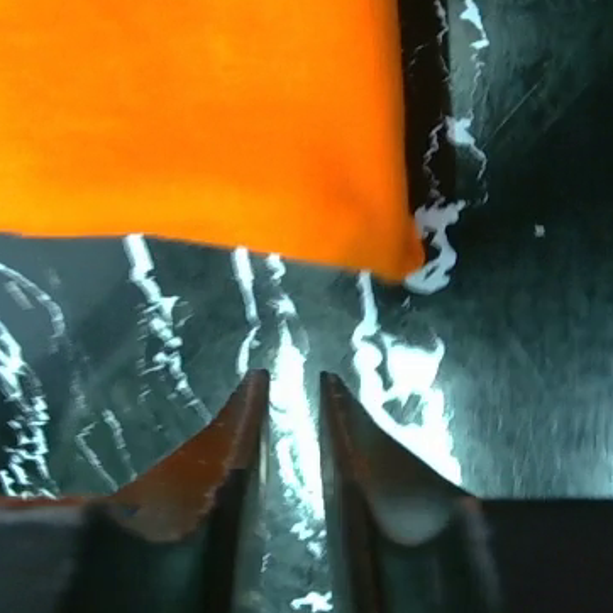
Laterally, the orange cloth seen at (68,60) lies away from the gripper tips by 0.045 metres to the left.
